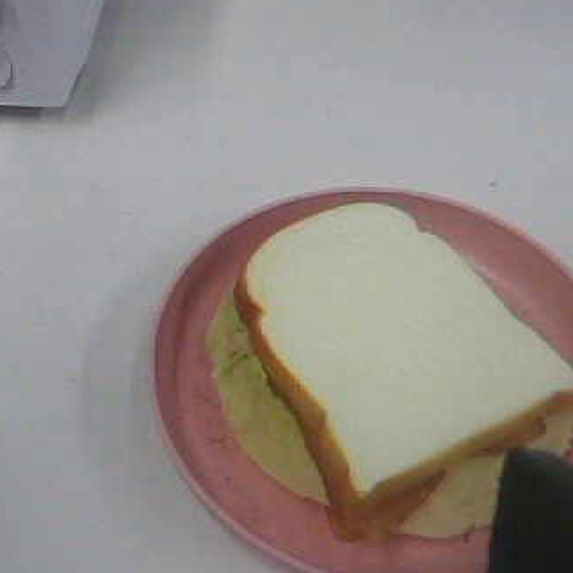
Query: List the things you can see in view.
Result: There is a sandwich with a leafy layer on a plate, a pale grey object at the top left, and a dark gripper tip at the lower right, all over a pale surface.
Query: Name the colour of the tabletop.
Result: White or light grey
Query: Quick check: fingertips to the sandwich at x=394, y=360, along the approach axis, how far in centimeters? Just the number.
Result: 22.5
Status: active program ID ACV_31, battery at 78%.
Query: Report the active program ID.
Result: The active program ID is ACV_31.
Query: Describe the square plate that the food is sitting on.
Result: The plate isn't square; it is round and pink with a raised rim.
